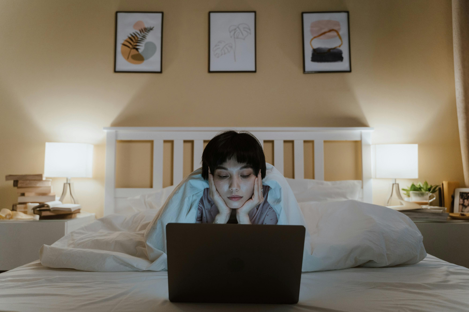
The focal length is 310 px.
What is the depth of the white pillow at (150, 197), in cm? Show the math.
Edge pixels: (125, 202), (174, 188)
Physical size ≈ 29.5 cm
Size in pixels = √((174 − 125)² + (202 − 188)²) = 51 px
Depth = focal length × physical size ÷ size in pixels = 310 × 29.5 ÷ 51 = 179.3 cm
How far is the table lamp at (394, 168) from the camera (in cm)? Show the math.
Edge pixels: (389, 143), (389, 205)
Physical size ≈ 39.0 cm
Size in pixels = 205 − 143 = 62 px
Depth = focal length × physical size ÷ size in pixels = 310 × 39.0 ÷ 62 = 195.0 cm
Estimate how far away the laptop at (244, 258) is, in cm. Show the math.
Edge pixels: (167, 263), (302, 264)
Physical size ≈ 26.6 cm
Size in pixels = √((302 − 167)² + (264 − 263)²) = 135 px
Depth = focal length × physical size ÷ size in pixels = 310 × 26.6 ÷ 135 = 61.1 cm
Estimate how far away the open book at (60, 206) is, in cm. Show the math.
Edge pixels: (32, 209), (80, 205)
Physical size ≈ 27.0 cm
Size in pixels = √((80 − 32)² + (209 − 205)²) = 48 px
Depth = focal length × physical size ÷ size in pixels = 310 × 27.0 ÷ 48 = 174.4 cm
